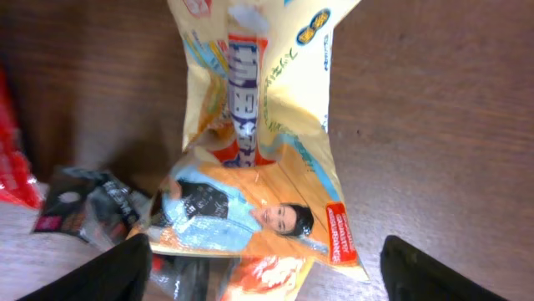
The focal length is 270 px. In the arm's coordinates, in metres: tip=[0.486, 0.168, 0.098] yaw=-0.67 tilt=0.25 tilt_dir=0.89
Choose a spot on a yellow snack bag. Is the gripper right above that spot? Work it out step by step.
Yellow snack bag: pixel (249, 203)
Going straight down, the gripper lands at: (264, 216)
Gap right in the image: about -0.007 m
Gap up in the image: about 0.006 m
Image right, in the arm's axes = (cos(yaw), sin(yaw)) = (cos(-0.67), sin(-0.67)) = (0.784, -0.621)
Image up, in the arm's axes = (-sin(yaw), cos(yaw)) = (0.621, 0.784)
Move = gap right * image right + gap up * image up = -0.007 * (0.784, -0.621) + 0.006 * (0.621, 0.784) = (-0.002, 0.009) m
Goal = tip + move = (0.486, 0.168) + (-0.002, 0.009) = (0.484, 0.177) m
Distance to move = sqrt((-0.002)^2 + 0.009^2) = 0.009 m
Lined up (within 0.02 m)? 0.009 < 0.02, so yes
